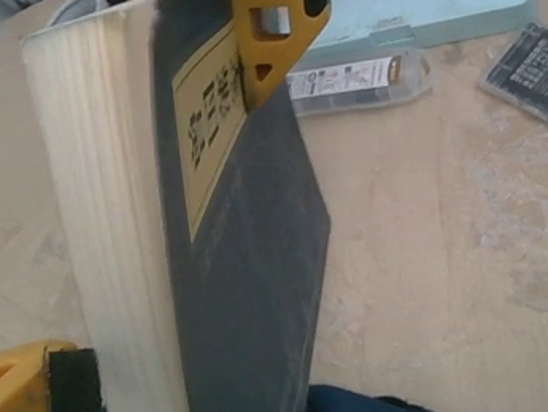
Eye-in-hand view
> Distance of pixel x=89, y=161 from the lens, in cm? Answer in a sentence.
I'd estimate 9.2 cm.
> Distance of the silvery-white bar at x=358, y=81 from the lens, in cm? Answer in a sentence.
I'd estimate 42.8 cm.
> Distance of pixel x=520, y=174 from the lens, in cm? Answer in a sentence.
I'd estimate 35.8 cm.
